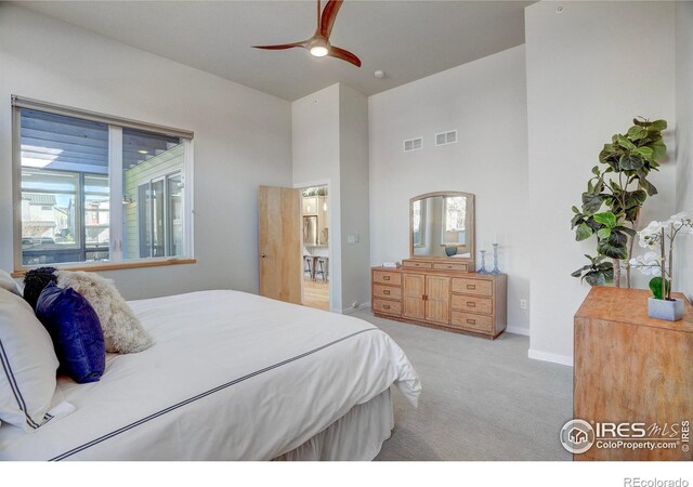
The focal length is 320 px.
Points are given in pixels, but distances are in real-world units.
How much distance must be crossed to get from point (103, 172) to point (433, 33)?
3.93m

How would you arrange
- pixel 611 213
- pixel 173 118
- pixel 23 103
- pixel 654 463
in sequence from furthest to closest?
pixel 173 118
pixel 23 103
pixel 611 213
pixel 654 463

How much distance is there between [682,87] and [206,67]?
185 inches

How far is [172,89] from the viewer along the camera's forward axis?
3.94 meters

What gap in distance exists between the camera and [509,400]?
228cm

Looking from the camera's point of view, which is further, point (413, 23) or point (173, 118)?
point (173, 118)

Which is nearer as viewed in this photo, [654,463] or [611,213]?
[654,463]

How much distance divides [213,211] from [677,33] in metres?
4.83

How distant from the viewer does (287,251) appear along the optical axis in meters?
5.00

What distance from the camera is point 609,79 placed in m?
2.69

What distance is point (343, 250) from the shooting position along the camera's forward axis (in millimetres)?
4762

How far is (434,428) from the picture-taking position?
1.96 metres

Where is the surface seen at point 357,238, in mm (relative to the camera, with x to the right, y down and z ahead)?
(178, -76, 5000)

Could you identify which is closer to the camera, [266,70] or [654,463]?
[654,463]

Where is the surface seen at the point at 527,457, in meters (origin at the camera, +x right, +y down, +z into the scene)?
(0.97, 1.14, 1.71)

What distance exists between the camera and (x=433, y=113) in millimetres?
4457

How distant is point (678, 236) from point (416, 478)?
2.46 metres

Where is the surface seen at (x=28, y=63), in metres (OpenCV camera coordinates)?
(-2.98, -1.69, 2.99)

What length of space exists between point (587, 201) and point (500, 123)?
1.80 meters

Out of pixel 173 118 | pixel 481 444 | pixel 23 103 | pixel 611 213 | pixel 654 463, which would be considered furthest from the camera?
pixel 173 118

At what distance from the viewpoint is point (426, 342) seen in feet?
11.5

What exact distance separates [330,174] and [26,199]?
3.38m

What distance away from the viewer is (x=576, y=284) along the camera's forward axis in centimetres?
286
